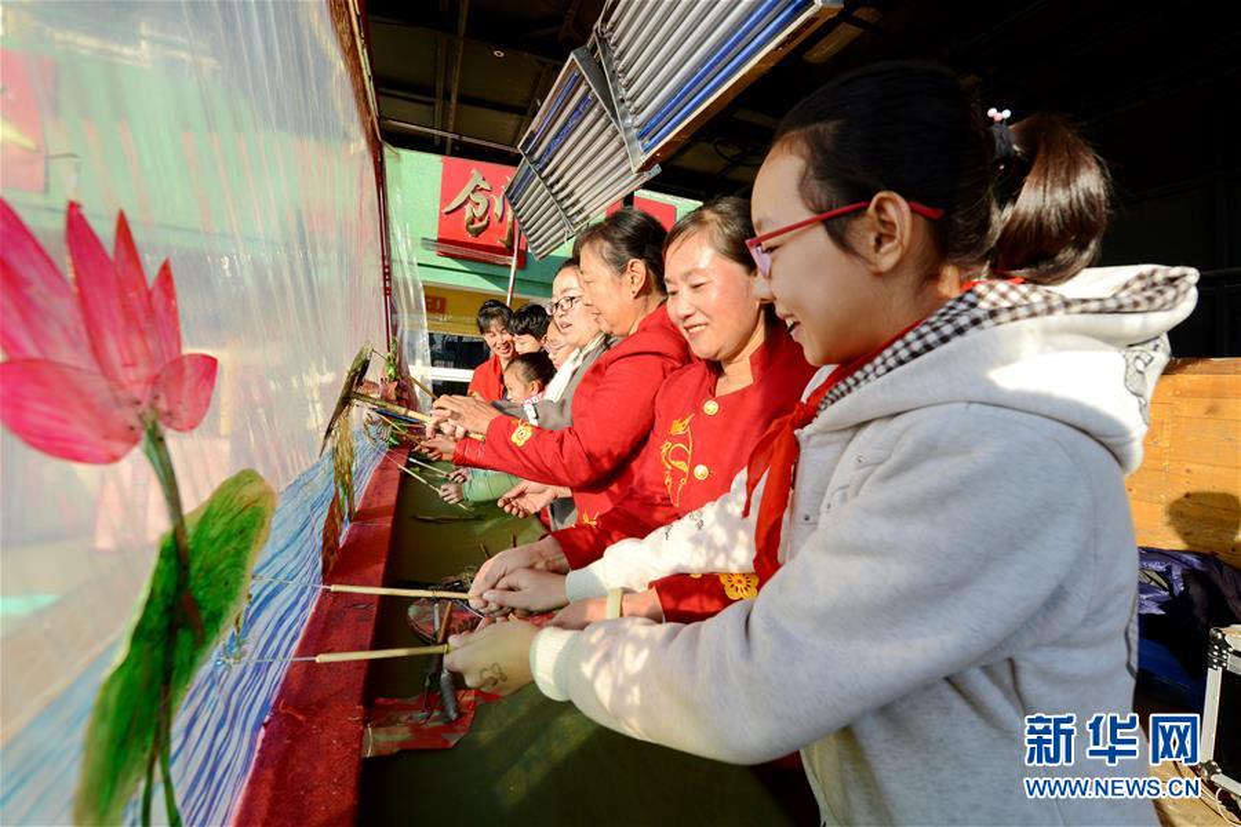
Report the depth value at pixel 819,622. Measure in m. No need to be exact. Leave out the unit.
0.37
How far is the bamboo stick near 370,589 from where the picture was taken? Measure in m. No need to be exact. Leave out the unit.
0.67
What is the distance between the camera and pixel 697,444? Measure in m. No need to be exact. Leave out the unit.
0.83
Based on this photo, what's the distance between the bamboo stick near 370,589 and pixel 1163,290? Measure in m. No need to be exact. Leave out the unit.
0.65
Find the depth of pixel 1163,290. Measure in m. No need to be exact. Leave out the unit.
0.40
need distance pixel 1058,353 to pixel 819,622
Measure in m. No need to be exact. Leave out the unit.
0.19
Tell me the distance from the camera to pixel 1058,353. Measure in m. No need to be exact. Leave out the unit.
0.38
